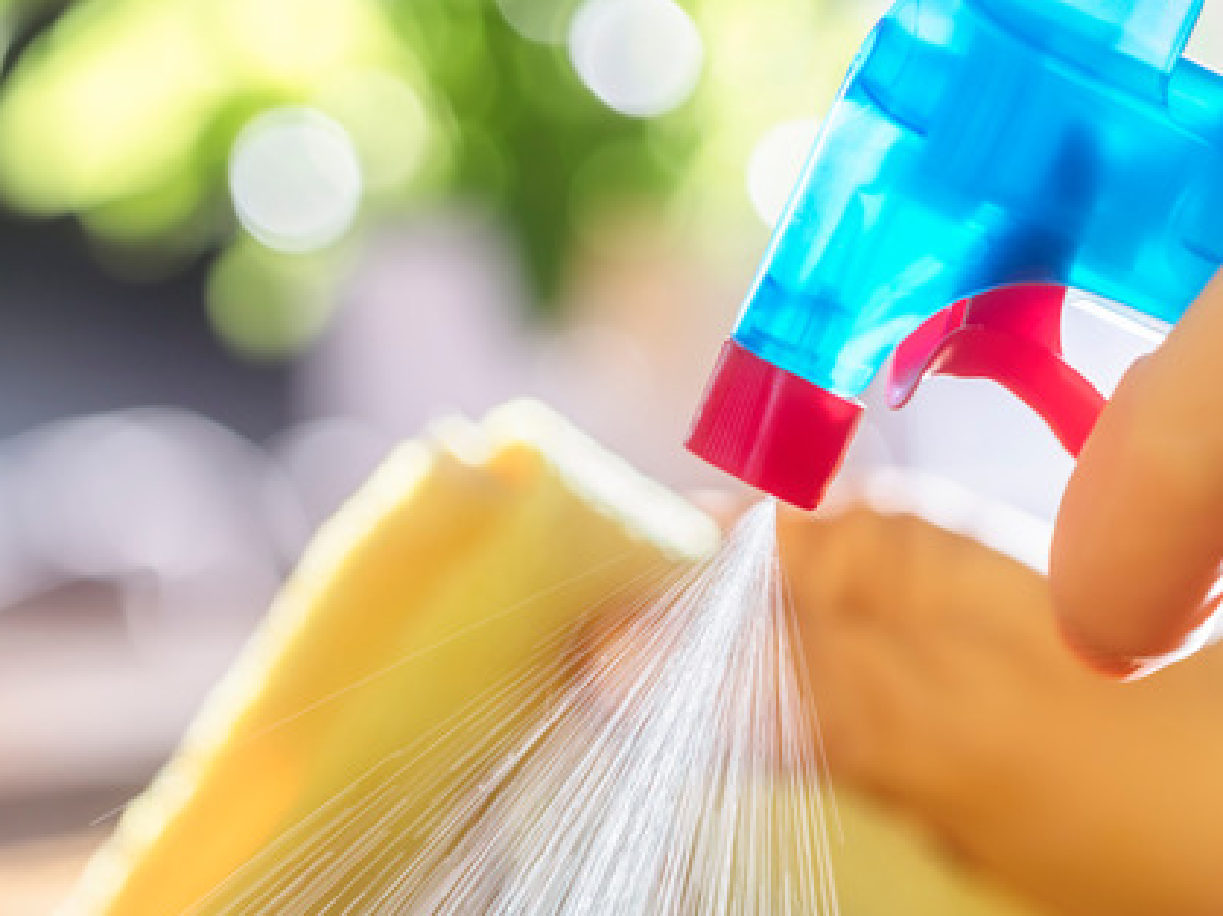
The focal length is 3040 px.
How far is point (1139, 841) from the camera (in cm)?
46.2
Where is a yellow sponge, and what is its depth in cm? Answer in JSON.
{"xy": [456, 640], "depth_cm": 46.0}
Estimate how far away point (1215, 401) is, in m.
0.367
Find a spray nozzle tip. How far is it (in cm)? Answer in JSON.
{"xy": [772, 427], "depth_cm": 39.5}
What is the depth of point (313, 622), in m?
0.459
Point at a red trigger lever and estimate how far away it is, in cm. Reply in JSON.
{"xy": [1002, 357], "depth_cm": 39.9}
